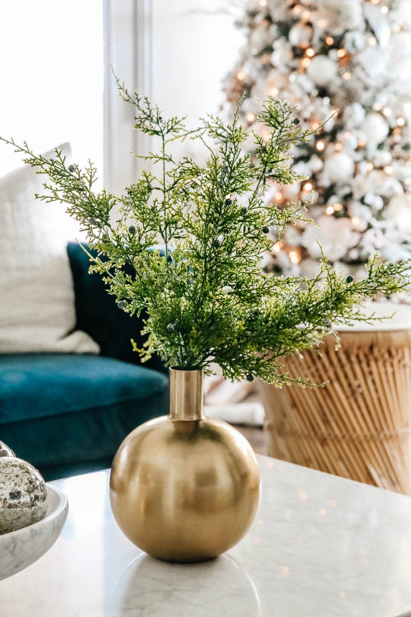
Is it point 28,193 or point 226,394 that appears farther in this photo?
point 226,394

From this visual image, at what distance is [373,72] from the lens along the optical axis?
8.25 ft

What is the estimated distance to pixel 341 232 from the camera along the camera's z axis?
2547 millimetres

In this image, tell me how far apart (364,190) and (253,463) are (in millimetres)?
1972

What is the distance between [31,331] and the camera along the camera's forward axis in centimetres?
170

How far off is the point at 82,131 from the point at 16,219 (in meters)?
1.27

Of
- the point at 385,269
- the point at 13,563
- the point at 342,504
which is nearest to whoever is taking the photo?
the point at 13,563

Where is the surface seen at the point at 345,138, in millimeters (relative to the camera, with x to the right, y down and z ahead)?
(526, -638, 2514)

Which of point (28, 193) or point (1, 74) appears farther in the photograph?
point (1, 74)

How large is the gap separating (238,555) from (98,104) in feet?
8.19

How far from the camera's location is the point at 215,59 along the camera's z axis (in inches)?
126

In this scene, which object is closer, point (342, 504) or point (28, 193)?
point (342, 504)

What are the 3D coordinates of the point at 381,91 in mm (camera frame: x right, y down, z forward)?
(667, -822, 2539)

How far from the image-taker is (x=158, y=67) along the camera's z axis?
3016mm

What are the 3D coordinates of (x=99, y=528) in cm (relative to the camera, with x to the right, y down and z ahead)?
(-13, 28, 84)

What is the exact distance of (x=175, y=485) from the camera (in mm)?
702

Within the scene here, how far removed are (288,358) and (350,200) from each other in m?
1.13

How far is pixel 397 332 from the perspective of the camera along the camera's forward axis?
1.58 meters

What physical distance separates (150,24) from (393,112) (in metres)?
1.16

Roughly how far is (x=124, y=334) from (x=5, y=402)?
1.38 feet

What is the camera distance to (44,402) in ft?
4.78

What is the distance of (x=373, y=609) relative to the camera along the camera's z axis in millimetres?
649

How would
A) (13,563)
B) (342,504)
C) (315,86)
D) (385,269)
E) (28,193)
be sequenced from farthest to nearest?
(315,86) → (28,193) → (342,504) → (385,269) → (13,563)
